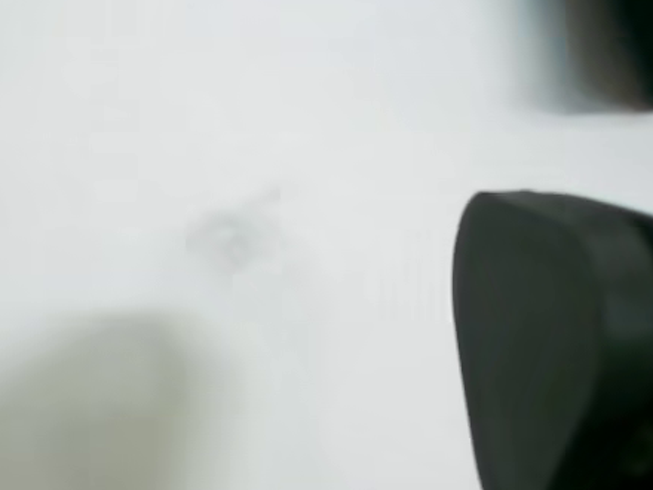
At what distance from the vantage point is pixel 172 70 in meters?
0.179

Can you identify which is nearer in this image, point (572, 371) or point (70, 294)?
point (572, 371)

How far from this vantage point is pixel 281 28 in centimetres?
18.7

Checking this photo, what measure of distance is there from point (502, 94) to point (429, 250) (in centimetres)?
4.2

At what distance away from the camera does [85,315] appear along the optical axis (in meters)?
0.161

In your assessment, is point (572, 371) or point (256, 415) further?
point (256, 415)

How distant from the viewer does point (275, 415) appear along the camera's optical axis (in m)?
0.166

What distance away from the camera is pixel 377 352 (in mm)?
175

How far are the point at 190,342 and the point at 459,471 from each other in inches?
2.46

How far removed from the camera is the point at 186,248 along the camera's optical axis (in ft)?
0.557

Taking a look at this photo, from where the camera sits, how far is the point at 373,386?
173 millimetres

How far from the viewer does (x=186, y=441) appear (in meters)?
0.160

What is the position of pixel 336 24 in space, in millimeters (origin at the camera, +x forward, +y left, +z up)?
(190, -1, 50)

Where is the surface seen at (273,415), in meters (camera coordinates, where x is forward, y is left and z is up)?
(0.166, 0.011, -0.035)

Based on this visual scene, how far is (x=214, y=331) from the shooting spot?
0.167 m

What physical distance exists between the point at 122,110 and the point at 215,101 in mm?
21

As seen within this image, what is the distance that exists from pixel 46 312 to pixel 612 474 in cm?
11.6

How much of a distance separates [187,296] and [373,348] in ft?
0.135

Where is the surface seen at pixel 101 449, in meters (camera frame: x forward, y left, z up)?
(0.155, 0.045, -0.041)

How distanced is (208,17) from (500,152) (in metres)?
0.073
